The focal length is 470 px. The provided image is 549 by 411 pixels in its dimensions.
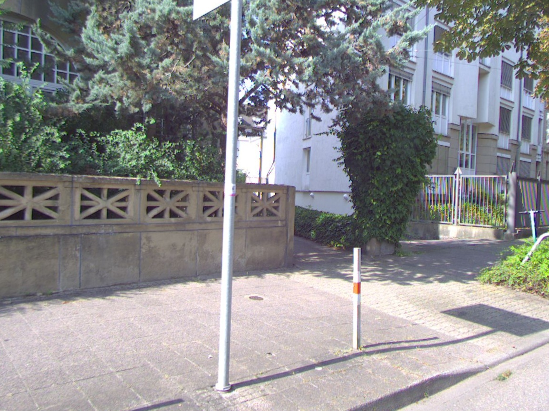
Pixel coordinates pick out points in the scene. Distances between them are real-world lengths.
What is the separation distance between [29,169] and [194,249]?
2430 millimetres

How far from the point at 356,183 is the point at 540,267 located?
3.87 meters

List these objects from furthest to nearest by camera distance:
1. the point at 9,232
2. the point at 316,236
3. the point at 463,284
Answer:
the point at 316,236 → the point at 463,284 → the point at 9,232

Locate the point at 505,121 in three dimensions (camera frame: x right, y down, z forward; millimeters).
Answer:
(14484, -5062, 29821)

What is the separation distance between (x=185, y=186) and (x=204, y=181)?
32 centimetres

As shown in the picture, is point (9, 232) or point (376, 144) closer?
point (9, 232)

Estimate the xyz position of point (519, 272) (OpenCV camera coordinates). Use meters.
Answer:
(3.96, 1.05, 7.72)

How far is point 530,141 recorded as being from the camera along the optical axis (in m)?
32.7

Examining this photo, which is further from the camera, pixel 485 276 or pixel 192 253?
pixel 485 276

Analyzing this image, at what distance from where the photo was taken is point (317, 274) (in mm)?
7615

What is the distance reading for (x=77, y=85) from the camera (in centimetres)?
712

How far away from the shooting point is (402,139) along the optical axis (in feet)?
31.6

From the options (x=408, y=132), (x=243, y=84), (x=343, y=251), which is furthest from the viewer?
(x=343, y=251)

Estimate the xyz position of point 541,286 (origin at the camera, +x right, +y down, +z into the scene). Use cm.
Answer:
(415, 121, 745)

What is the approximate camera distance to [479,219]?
57.7 ft

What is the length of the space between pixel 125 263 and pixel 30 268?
3.84 feet

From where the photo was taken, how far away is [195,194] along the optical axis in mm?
6915

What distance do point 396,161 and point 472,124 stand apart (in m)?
20.4

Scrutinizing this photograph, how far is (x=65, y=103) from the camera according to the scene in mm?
6872

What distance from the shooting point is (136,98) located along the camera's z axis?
6489 millimetres

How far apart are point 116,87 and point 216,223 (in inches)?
93.1

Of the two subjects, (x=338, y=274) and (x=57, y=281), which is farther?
(x=338, y=274)

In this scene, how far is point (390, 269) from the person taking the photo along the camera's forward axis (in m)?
8.51
